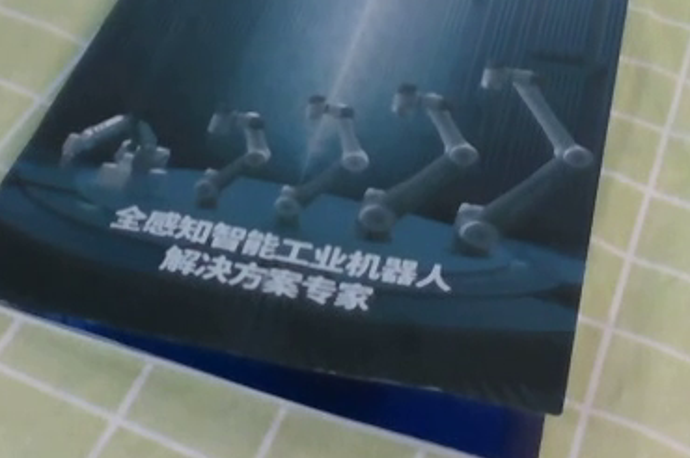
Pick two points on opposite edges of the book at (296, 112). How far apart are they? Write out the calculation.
Physical span ≈ 21.5 cm
Endpoints: (84, 52), (593, 197)
Span in the image = √((593 − 84)² + (197 − 52)²) = 529 px
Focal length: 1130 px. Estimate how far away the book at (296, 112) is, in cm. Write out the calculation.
Distance = focal length × physical span / span in the image = 1130 × 21.5 / 529 = 45.9 cm
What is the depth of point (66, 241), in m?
0.411
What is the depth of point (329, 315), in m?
0.396
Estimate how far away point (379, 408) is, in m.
0.387
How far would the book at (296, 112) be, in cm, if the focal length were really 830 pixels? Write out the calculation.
Distance = focal length × physical span / span in the image = 830 × 21.5 / 529 = 33.7 cm
